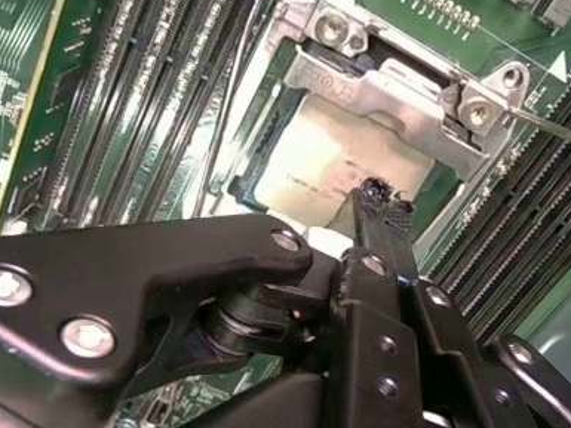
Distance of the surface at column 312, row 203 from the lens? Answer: Depth: 0.174 m.
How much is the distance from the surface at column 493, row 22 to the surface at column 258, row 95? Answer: About 0.066 m.
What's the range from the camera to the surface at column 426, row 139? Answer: I'd say 0.155 m.
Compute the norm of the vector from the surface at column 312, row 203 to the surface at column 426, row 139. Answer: It's about 0.039 m.
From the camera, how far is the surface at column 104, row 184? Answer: Somewhere near 0.180 m.
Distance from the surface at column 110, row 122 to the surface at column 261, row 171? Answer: About 0.045 m.
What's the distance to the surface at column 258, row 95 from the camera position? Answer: Depth: 0.168 m.
